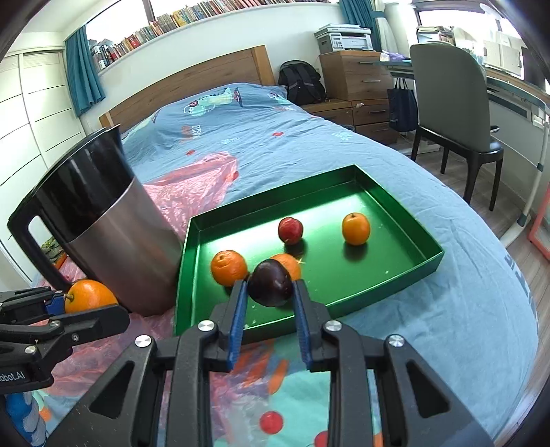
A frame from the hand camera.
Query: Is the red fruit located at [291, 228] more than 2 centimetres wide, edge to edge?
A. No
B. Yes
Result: B
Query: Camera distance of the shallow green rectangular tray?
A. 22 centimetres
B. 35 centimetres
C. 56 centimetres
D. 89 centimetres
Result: A
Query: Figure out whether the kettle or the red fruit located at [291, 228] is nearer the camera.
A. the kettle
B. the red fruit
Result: A
